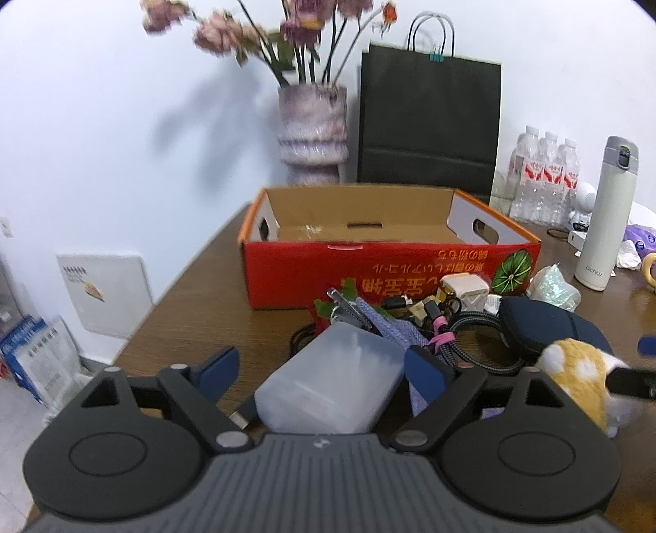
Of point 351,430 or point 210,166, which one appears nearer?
point 351,430

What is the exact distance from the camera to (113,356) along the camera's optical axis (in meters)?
0.97

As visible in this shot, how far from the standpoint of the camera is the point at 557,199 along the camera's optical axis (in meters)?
0.55

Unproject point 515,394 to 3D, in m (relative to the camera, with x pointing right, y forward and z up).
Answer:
(0.056, 0.071, -0.035)

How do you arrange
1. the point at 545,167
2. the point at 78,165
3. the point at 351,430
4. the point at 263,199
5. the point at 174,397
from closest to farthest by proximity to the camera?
the point at 174,397 < the point at 351,430 < the point at 263,199 < the point at 545,167 < the point at 78,165

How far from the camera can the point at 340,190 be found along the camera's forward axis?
46.2cm

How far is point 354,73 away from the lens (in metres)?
0.52

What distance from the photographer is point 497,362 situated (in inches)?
8.79

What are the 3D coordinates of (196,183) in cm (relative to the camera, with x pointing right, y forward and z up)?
(-29.6, 64.9, 21.1)

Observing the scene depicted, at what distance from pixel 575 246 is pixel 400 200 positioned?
40.3 centimetres

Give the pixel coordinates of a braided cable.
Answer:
(472, 349)

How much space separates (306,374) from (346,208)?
1.164 ft

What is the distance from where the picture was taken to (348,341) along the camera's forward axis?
0.625ft

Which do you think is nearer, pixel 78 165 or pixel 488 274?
pixel 488 274

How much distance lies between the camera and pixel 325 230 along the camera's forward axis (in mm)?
476

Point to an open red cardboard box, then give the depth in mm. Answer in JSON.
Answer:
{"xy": [390, 267], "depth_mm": 274}

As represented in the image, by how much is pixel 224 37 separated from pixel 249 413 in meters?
0.44

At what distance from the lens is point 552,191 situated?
0.54 metres

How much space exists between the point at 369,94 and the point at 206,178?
404 millimetres

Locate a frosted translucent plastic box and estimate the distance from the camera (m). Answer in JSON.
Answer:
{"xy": [332, 386], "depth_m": 0.157}
